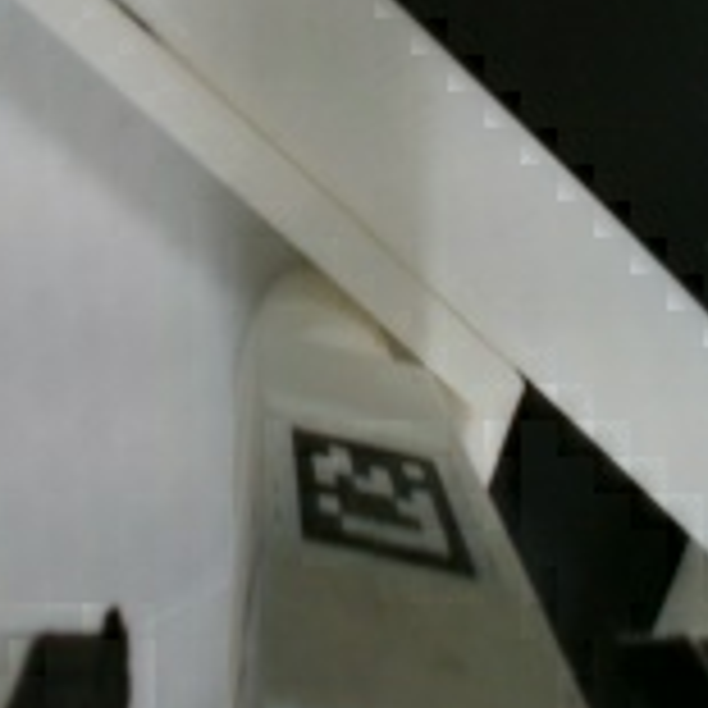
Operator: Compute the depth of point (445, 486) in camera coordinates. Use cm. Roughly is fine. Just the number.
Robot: 10
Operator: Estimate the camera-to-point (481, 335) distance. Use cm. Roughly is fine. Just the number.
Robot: 13
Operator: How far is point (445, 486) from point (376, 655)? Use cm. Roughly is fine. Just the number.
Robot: 3
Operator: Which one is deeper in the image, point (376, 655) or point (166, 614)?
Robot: point (166, 614)
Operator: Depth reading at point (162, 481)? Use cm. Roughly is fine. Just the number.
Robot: 15
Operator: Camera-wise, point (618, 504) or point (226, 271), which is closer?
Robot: point (226, 271)
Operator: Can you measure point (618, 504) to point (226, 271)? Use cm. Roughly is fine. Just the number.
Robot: 9
